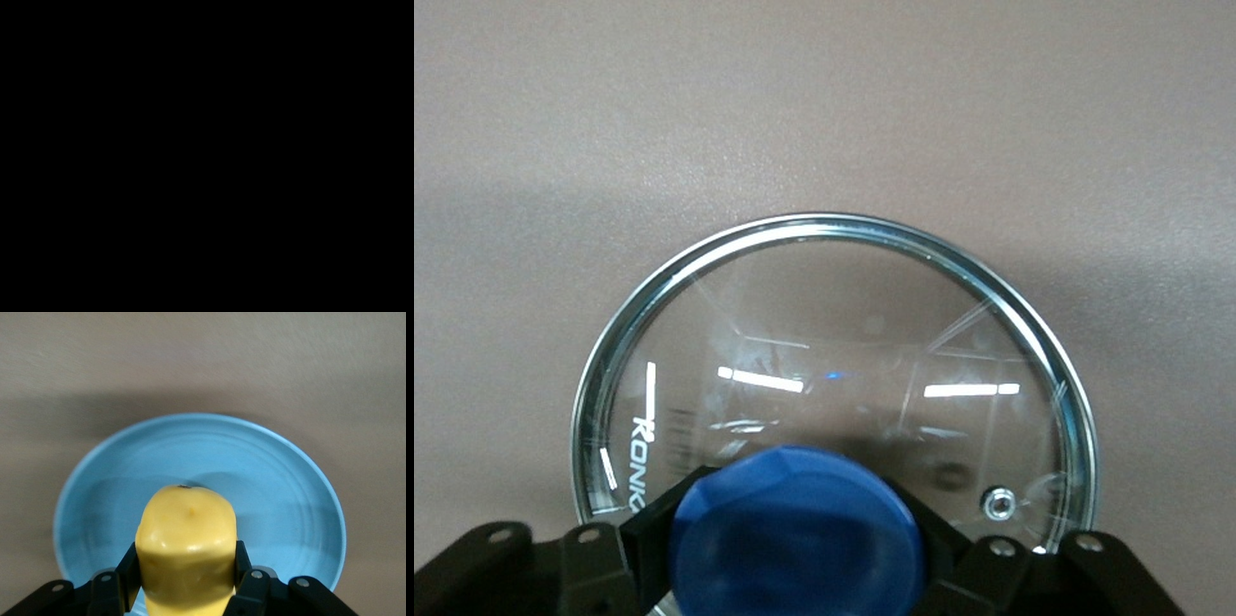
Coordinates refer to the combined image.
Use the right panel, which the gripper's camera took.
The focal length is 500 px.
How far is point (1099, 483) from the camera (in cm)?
16.0
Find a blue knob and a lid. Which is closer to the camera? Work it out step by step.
Blue knob: pixel (794, 534), depth ≈ 11.9 cm
Lid: pixel (838, 308), depth ≈ 16.1 cm
Compare the depths: 11.9 < 16.1
Closer to the camera: blue knob
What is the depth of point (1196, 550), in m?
0.16
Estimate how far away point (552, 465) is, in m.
0.18
